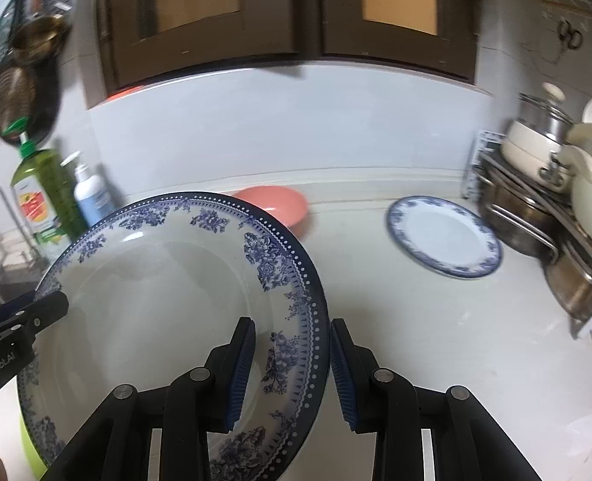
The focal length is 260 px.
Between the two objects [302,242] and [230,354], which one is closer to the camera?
[230,354]

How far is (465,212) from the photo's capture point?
1.409ft

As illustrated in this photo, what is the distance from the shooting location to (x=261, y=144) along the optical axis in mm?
405

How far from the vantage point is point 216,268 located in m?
0.145

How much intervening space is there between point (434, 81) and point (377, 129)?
14.4cm

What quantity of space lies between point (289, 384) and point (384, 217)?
0.384 meters

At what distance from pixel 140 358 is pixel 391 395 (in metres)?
0.125

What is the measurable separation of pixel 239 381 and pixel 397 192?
1.539ft

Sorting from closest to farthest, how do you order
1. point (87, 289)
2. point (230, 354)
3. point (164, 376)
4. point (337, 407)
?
point (230, 354) → point (164, 376) → point (87, 289) → point (337, 407)

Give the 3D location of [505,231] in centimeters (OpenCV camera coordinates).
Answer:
(37.8, -2.2, 36.4)

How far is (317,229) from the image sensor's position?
0.413 meters

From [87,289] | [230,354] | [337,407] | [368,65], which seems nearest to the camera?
[230,354]

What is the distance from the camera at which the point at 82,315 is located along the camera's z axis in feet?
0.422

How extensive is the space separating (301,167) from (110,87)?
1.306ft

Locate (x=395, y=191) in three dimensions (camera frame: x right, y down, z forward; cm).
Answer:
(19.0, -9.4, 47.2)

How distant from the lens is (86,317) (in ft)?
0.422

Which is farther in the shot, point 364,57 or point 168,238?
point 364,57

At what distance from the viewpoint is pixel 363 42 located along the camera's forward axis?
14.02 inches

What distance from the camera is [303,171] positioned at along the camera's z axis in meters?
0.443

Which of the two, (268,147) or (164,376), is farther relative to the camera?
(268,147)

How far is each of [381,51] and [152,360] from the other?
0.530 m

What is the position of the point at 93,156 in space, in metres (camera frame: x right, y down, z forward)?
(-0.360, -0.157, 0.352)

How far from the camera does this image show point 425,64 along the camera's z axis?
383mm
